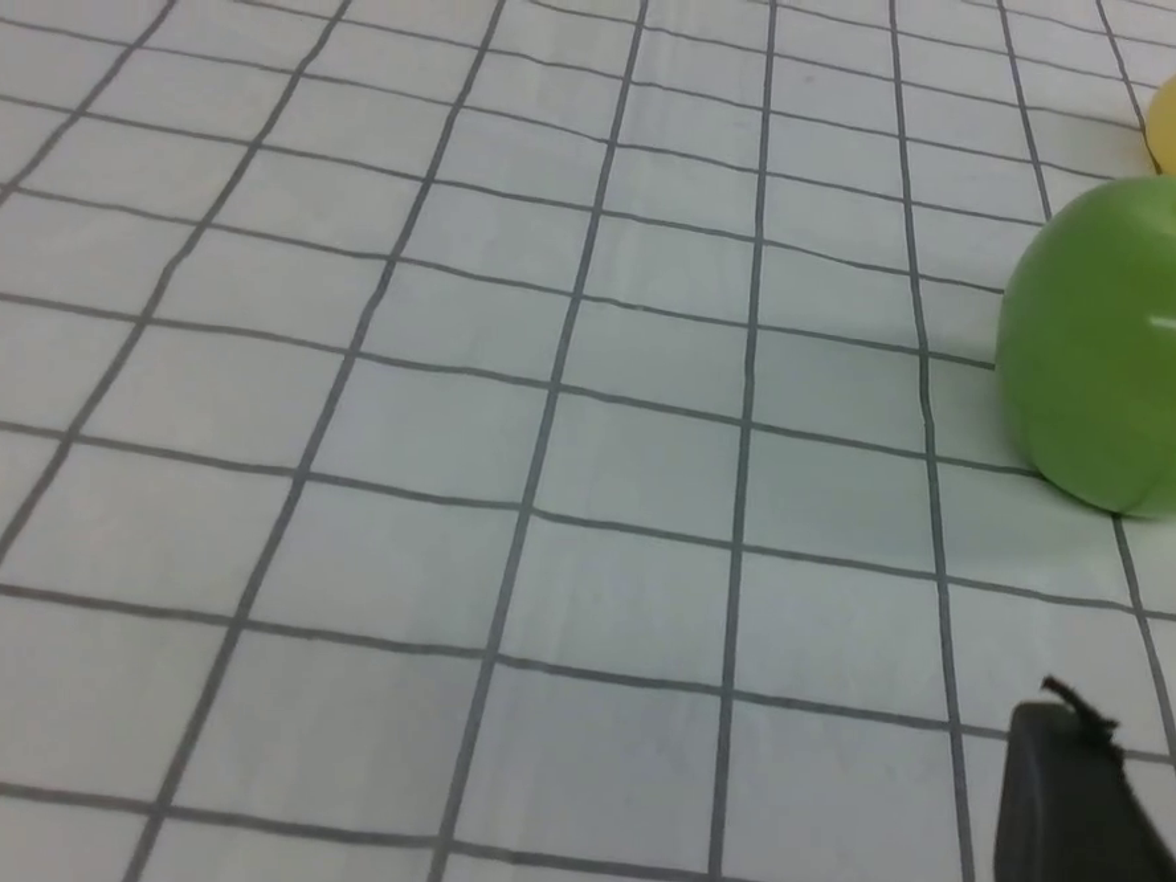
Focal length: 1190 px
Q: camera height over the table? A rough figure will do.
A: ~207 mm
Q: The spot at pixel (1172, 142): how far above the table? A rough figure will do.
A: ~16 mm
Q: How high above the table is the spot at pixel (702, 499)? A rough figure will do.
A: ~0 mm
